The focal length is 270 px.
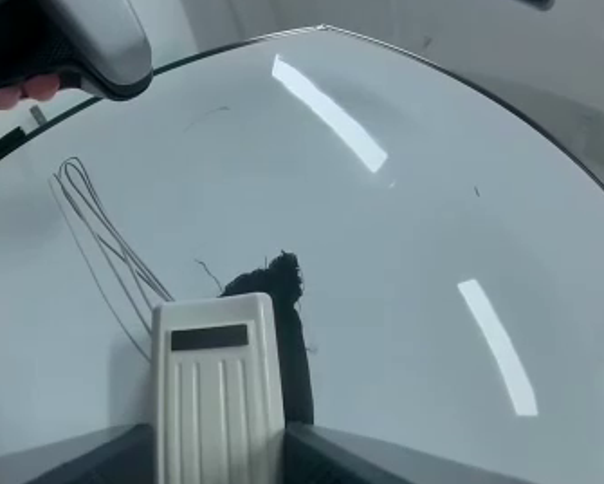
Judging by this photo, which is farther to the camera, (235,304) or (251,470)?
(235,304)

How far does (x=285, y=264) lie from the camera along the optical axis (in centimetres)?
15.6

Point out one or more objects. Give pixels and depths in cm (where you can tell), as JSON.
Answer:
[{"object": "cream ribbed plastic eraser", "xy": [217, 412], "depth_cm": 8.1}, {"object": "glossy white whiteboard", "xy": [482, 179]}]

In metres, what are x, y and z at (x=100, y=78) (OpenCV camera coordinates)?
(-0.085, -0.081, 0.098)

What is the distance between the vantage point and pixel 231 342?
0.095m

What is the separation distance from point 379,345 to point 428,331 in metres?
0.031

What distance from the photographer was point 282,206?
188mm

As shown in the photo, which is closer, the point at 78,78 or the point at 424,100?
the point at 78,78

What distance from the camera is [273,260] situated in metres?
0.158

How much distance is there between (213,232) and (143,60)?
103 millimetres

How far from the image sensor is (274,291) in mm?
140

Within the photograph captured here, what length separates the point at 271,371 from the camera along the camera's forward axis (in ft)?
0.306

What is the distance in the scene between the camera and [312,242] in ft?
0.562

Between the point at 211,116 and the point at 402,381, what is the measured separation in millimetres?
273

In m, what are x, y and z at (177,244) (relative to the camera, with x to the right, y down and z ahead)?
(-0.077, 0.000, 0.159)

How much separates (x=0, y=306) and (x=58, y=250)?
0.062 m

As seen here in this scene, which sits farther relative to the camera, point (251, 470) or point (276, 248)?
point (276, 248)

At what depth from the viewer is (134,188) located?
0.189 metres
